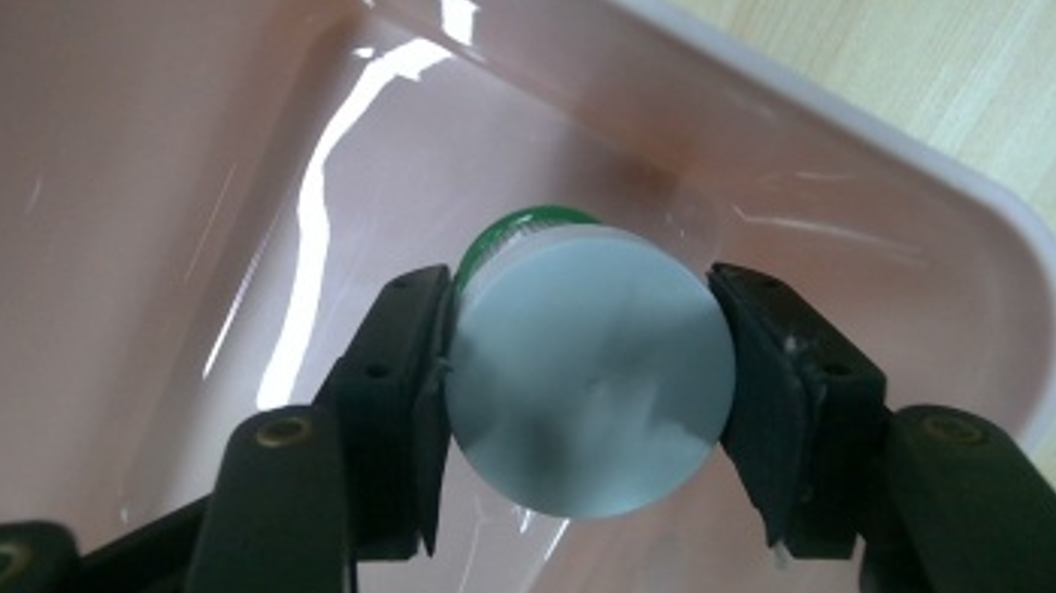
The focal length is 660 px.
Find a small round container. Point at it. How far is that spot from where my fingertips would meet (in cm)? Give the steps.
Where the fingertips would meet: at (573, 319), depth ≈ 11.4 cm
Small round container: at (591, 385), depth ≈ 8.8 cm
Ahead = object depth - fingertip depth = 8.8 - 11.4 = -2.6 cm
Right of the fingertips ≈ 0.0 cm
Down from the fingertips ≈ 0.7 cm
Distance = √(ahead² + right² + down²) = √((-2.6)² + 0.0² + 0.7²) = 2.7 cm
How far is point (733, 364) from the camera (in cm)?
9.0
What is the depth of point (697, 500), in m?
0.23
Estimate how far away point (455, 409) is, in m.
0.09
